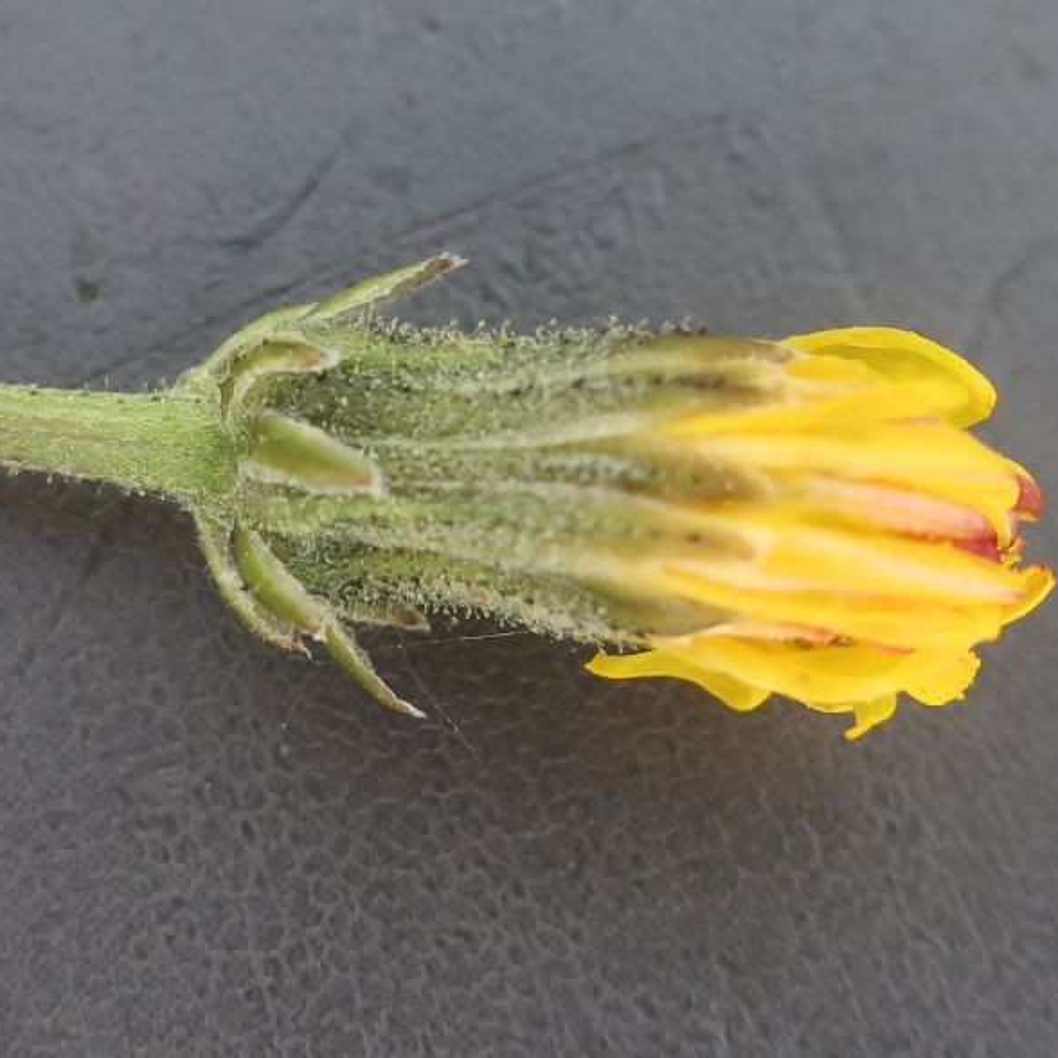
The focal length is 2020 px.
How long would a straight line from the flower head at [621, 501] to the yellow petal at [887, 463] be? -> 0.6 cm
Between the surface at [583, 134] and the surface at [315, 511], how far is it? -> 1.8 cm
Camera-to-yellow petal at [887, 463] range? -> 4.3 cm
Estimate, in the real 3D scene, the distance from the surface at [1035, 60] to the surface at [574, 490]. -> 2.5 cm
